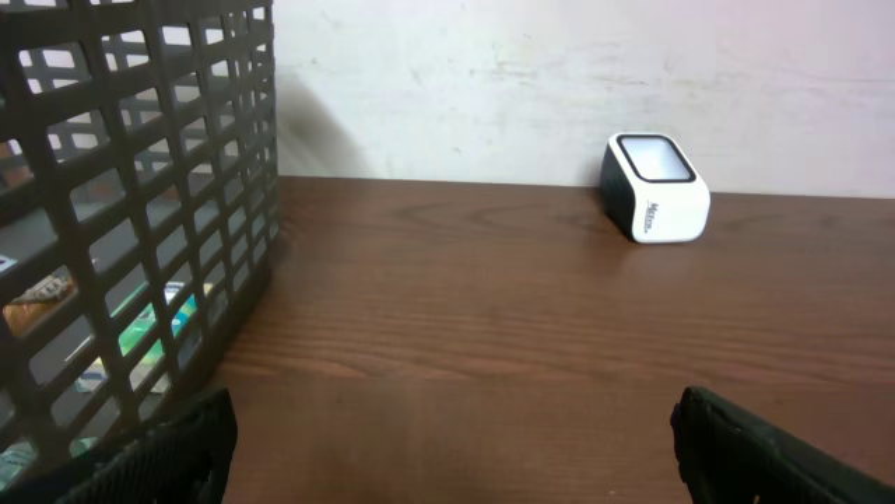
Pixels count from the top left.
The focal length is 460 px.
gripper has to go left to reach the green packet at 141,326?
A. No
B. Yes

B.

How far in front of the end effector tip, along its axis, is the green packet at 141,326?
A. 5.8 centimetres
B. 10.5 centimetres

B.

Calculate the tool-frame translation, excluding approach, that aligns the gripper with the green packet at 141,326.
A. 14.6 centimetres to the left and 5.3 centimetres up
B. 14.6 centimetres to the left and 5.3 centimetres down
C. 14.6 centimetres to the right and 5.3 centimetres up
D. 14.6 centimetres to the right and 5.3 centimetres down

B.

